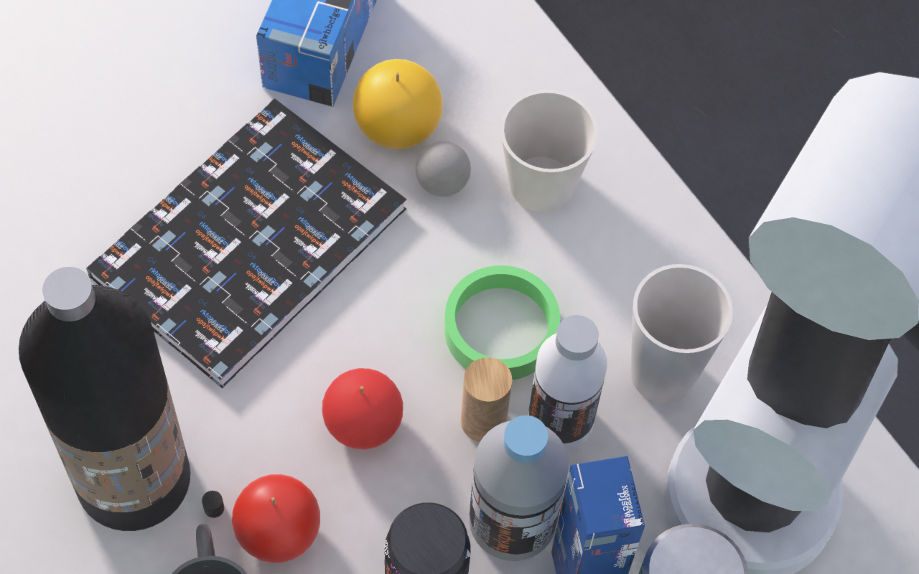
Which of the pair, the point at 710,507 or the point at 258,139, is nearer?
the point at 710,507

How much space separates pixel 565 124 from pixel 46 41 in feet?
1.519

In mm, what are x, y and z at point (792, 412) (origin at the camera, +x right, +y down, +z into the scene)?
(214, 81, 1153)

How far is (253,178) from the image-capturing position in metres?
1.488

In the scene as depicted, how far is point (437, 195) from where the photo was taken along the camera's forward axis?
4.876ft

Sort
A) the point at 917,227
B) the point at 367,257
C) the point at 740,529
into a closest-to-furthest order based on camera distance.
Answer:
the point at 917,227 < the point at 740,529 < the point at 367,257

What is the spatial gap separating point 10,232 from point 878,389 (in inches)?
28.12

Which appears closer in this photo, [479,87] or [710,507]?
[710,507]

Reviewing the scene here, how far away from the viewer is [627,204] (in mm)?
1506

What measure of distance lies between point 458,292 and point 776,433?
0.358 metres

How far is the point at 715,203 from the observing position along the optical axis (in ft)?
7.480

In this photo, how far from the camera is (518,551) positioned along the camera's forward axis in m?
1.337

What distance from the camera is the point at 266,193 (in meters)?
1.481

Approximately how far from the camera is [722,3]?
7.964ft

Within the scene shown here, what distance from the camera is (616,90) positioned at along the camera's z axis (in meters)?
2.356

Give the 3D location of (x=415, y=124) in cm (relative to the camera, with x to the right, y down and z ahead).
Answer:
(-3.6, -13.4, 147.6)

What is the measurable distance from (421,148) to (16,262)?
0.349 m
